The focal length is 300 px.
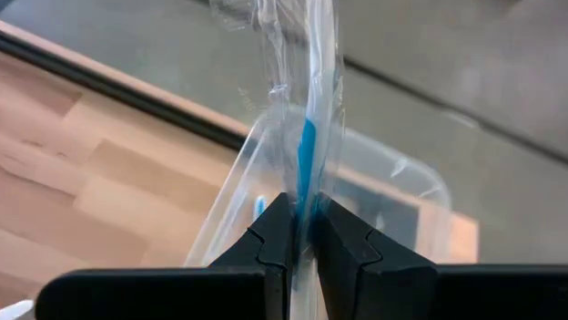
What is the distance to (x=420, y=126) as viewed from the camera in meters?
1.615

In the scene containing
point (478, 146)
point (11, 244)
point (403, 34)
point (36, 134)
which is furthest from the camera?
point (403, 34)

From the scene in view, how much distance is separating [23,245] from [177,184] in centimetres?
16.3

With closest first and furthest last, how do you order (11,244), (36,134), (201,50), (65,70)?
(11,244) → (36,134) → (65,70) → (201,50)

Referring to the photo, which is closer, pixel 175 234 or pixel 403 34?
pixel 175 234

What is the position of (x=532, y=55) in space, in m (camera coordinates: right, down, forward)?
(1.761, -0.740, 2.093)

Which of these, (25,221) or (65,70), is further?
(65,70)

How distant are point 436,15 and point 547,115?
0.957m

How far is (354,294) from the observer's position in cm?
6.5

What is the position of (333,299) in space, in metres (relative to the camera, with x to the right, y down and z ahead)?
(0.013, 0.037, 0.080)

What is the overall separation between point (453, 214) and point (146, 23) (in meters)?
1.580

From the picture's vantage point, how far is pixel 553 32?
7.393ft

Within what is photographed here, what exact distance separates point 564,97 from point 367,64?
142.9 centimetres

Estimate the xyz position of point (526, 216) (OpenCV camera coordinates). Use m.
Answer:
(1.245, 0.290, 1.526)

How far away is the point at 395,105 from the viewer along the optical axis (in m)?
1.634

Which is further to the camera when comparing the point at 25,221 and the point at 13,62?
the point at 13,62

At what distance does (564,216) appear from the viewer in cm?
158.1

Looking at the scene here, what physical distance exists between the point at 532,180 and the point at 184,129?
1.949 meters

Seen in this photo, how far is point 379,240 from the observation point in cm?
7.1

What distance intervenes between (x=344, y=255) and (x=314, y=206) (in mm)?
25

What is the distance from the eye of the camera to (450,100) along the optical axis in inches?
68.50

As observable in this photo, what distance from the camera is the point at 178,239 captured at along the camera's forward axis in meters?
0.338

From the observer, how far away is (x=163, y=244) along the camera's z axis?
1.088 feet
